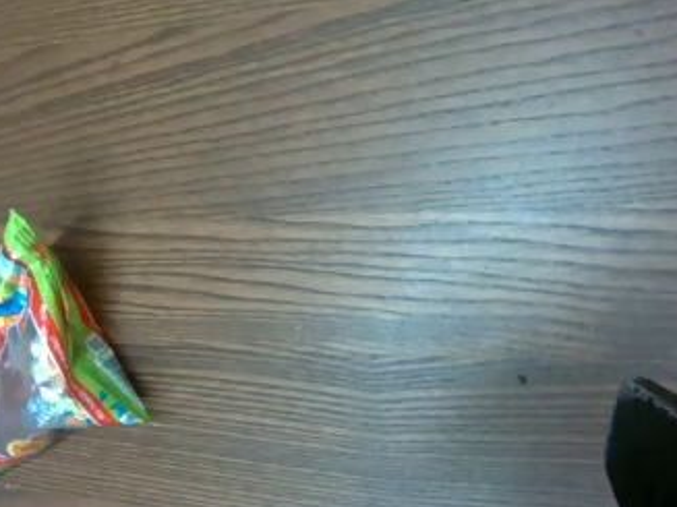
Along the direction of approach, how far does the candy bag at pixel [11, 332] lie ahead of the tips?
23 centimeters.

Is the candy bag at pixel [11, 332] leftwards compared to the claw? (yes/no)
Yes.

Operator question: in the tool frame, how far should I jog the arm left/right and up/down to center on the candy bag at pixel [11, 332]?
15 centimeters to the left, 17 centimeters down.

